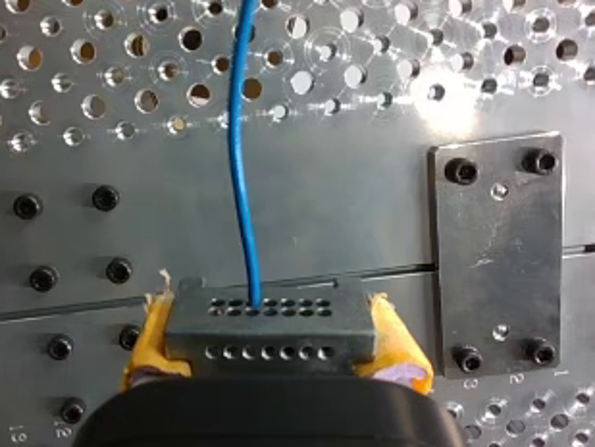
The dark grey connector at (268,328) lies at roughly 4 inches from the camera.
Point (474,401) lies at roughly 10 inches from the camera.
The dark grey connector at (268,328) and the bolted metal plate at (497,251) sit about 6 inches from each other.
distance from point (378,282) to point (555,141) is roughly 3 inches
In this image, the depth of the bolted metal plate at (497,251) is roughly 10 inches.
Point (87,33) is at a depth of 8 inches.
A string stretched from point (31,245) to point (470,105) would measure 7 inches.
